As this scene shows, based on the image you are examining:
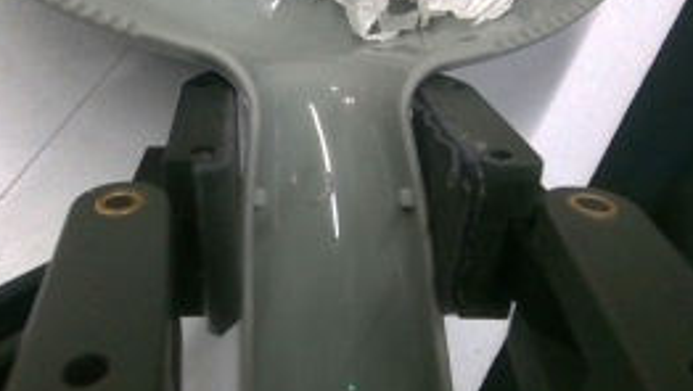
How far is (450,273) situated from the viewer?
0.089 metres

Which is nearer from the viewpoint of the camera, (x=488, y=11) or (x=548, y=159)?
(x=488, y=11)

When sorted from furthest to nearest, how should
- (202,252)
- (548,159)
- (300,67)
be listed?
(548,159) > (300,67) > (202,252)

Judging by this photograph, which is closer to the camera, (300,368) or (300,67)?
(300,368)

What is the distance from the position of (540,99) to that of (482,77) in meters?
0.016

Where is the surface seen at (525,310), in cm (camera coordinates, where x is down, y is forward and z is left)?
(1.6, 8.3, -2.4)

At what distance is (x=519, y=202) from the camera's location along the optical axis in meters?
0.083

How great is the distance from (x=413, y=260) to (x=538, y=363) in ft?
0.074

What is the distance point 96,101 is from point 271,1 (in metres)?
0.044

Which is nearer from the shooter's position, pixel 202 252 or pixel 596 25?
pixel 202 252

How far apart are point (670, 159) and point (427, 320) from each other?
0.514 feet

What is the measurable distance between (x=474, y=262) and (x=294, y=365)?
30 millimetres

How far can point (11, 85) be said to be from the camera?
0.115 m

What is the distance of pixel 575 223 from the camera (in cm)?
7.7

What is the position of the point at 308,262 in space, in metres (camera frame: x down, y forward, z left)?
(0.010, 0.090, 0.006)

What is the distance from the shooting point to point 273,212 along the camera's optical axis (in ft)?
0.303

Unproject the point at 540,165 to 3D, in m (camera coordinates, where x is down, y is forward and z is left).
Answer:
(-0.004, 0.082, -0.027)

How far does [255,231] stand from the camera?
0.295 feet

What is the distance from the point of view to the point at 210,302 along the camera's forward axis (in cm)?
8.6

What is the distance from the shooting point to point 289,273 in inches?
3.51

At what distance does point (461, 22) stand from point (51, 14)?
0.292 feet

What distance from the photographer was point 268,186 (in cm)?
9.4

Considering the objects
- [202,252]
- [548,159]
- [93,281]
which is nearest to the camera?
[93,281]
